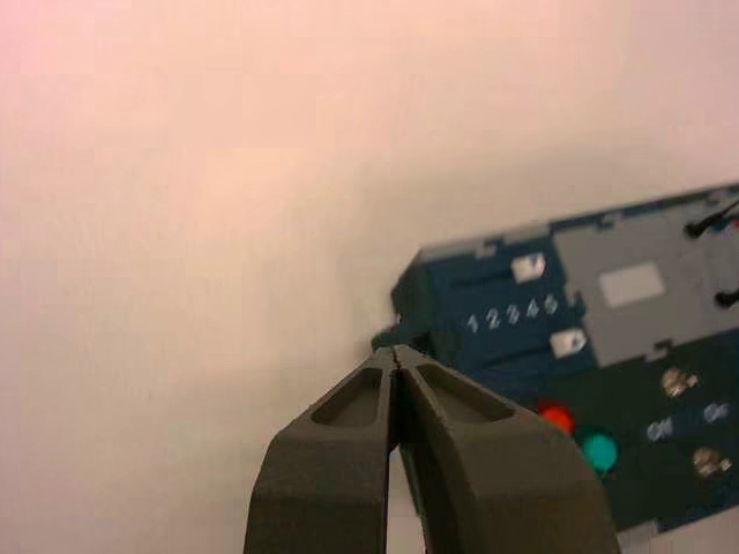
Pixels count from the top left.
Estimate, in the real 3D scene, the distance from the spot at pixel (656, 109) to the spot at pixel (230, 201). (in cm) 45.1 centimetres
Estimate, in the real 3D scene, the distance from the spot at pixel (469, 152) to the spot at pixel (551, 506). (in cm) 44.4 centimetres
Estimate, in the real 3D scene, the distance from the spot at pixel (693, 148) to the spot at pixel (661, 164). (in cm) 4.7 centimetres
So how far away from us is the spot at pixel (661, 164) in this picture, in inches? Depth: 20.2 inches.
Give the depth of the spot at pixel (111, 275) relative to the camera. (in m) The spot at pixel (111, 275) sits about 0.398 metres away.
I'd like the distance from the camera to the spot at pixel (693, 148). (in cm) Around 52.5 centimetres.
